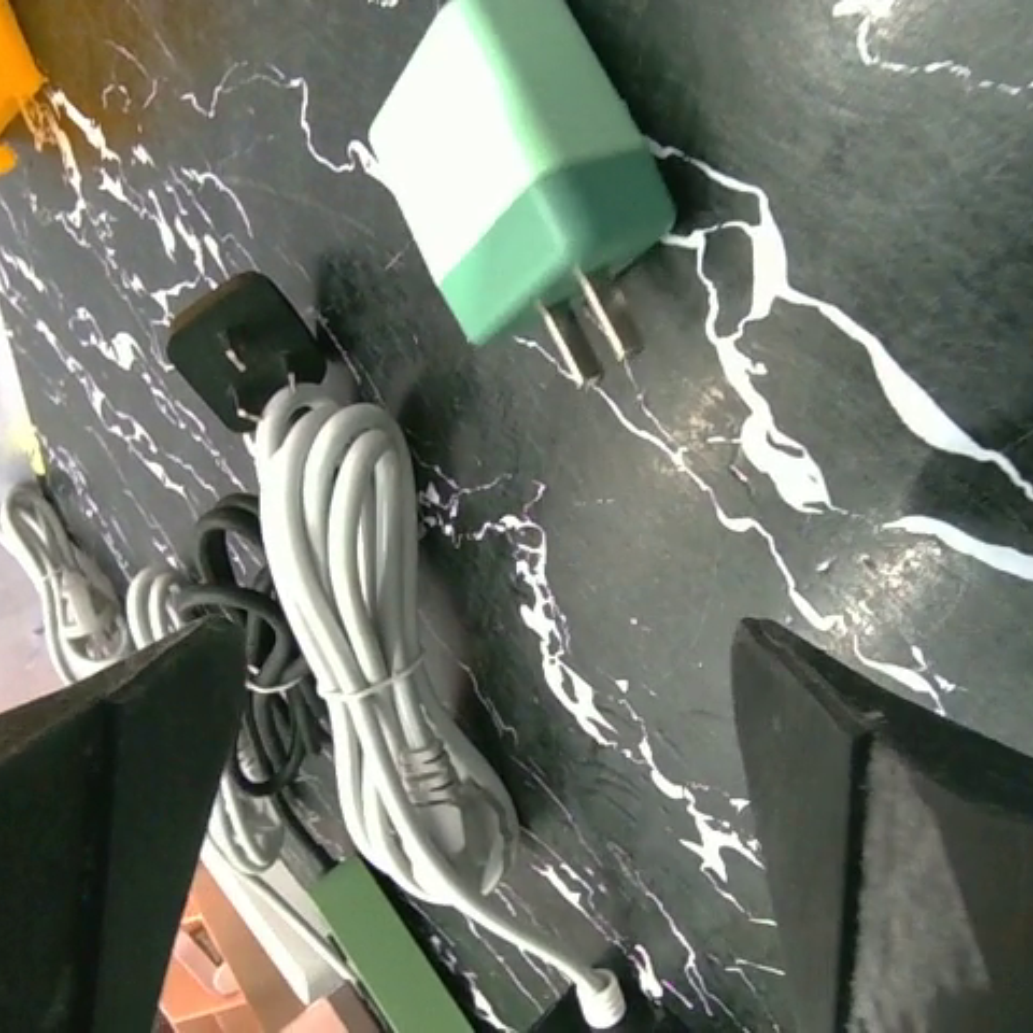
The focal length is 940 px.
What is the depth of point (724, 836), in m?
0.23
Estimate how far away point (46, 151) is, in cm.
37.5
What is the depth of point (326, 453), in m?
0.23
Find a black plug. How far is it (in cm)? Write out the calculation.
Location: (244, 345)
Edges: (191, 388), (296, 313)
Size in pixels = sqrt((296 - 191)^2 + (388 - 313)^2) = 129 px
Physical size: about 3.5 cm
Distance from the camera = focal length * physical size / size in pixels = 940 * 3.5 / 129 = 25.5 cm
